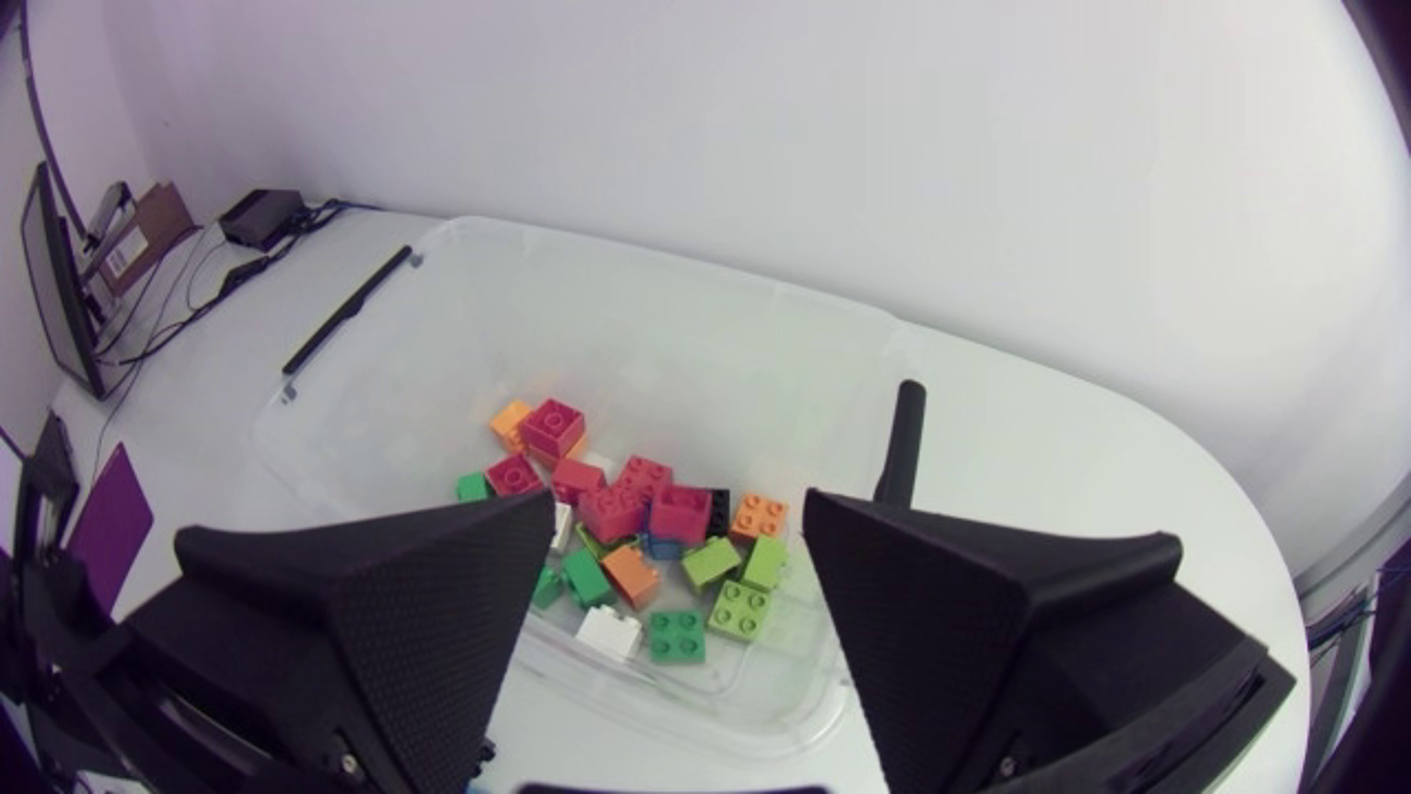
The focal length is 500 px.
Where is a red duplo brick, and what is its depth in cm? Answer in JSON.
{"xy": [677, 519], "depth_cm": 28.6}
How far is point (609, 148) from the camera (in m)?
0.472
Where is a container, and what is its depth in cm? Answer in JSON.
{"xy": [728, 371], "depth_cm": 26.8}
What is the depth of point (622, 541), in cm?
30.7
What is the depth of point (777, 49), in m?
0.348
